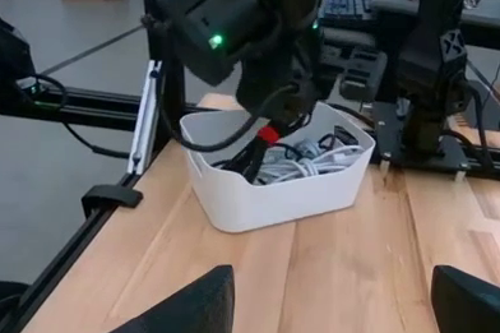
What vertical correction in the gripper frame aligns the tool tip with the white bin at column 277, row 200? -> Down 89 millimetres.
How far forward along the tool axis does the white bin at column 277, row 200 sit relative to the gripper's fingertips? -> 314 millimetres.
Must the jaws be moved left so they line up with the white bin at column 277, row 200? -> Yes.
